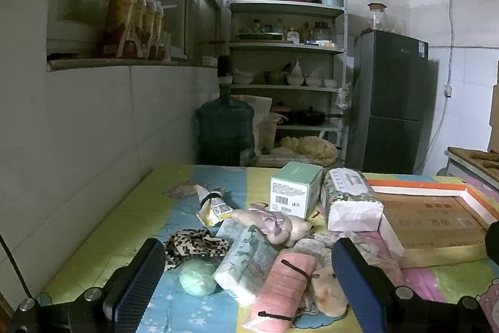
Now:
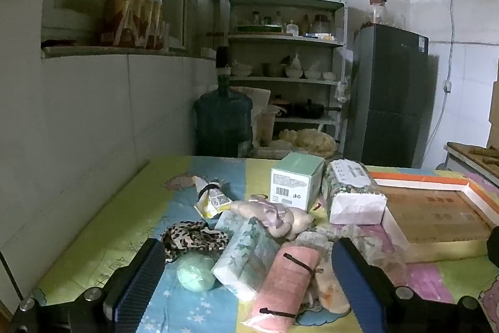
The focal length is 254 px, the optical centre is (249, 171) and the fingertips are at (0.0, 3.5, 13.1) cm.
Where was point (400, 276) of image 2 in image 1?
[396, 280]
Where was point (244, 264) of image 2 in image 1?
[243, 270]
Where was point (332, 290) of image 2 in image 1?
[327, 294]
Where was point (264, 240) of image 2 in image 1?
[263, 247]
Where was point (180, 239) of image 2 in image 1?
[183, 246]
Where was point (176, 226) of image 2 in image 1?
[179, 233]
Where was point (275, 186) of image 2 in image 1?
[275, 194]
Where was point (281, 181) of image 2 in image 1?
[280, 189]
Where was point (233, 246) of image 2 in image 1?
[233, 253]
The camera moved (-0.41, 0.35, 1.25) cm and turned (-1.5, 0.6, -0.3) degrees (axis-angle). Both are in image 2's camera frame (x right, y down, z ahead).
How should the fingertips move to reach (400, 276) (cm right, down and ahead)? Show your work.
Match in image 1: (396, 280)
Lens distortion: too large to triangulate
Depth by eye ≈ 21.5 cm
Right of the camera ≈ 15.8 cm
Down from the camera ≈ 10.9 cm
Offset = (right, down, depth) - fingertips = (15.8, 10.9, 21.5) - (0.0, 3.5, 13.1) = (15.8, 7.4, 8.4) cm
If I closed now, would that point be between the fingertips? no
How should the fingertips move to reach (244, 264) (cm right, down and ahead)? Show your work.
Match in image 1: (243, 270)
Lens distortion: small
Corrected for the turn = (243, 270) rotated by (1.5, -0.6, 0.3) degrees = (240, 262)
Parallax in x = 240 - 244 = -4 px, too small to triangulate
Depth by eye ≈ 23.0 cm
Right of the camera ≈ -0.5 cm
Down from the camera ≈ 8.8 cm
Offset = (right, down, depth) - fingertips = (-0.5, 8.8, 23.0) - (0.0, 3.5, 13.1) = (-0.5, 5.3, 9.9) cm
If I closed now, would that point be between the fingertips? no
